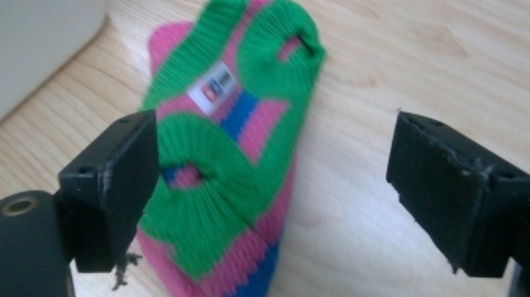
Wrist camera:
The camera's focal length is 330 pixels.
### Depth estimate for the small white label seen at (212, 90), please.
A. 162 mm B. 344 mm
A. 162 mm

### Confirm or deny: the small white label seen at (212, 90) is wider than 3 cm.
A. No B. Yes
A. No

